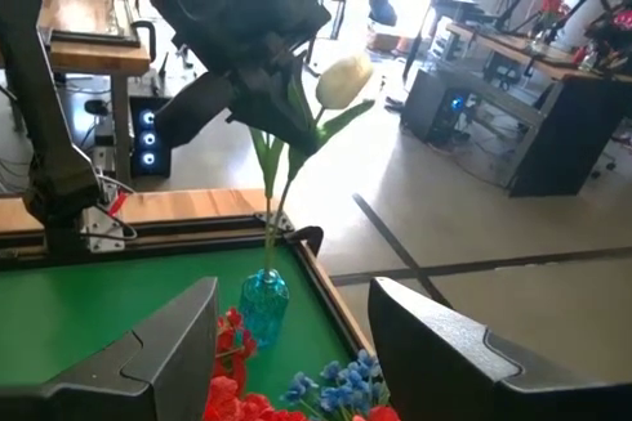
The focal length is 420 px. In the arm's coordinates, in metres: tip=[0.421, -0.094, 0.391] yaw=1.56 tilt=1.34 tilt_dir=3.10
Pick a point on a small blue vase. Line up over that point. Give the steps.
Small blue vase: pixel (265, 307)
Where the gripper would land: below the image
Error right in the image ~ 0.039 m
Error up in the image ~ 0.307 m
Image right, in the arm's axes = (cos(yaw), sin(yaw)) = (cos(1.56), sin(1.56)) = (0.011, 1.000)
Image up, in the arm's axes = (-sin(yaw), cos(yaw)) = (-1.000, 0.011)
Move = error right * image right + error up * image up = 0.039 * (0.011, 1.000) + 0.307 * (-1.000, 0.011) = (-0.307, 0.042) m
Goal = tip + move = (0.421, -0.094) + (-0.307, 0.042) = (0.114, -0.052) m
Length of the move = sqrt((-0.307)**2 + 0.042**2) = 0.310 m
Already lined up (within 0.02 m)? 0.310 >= 0.02, so no
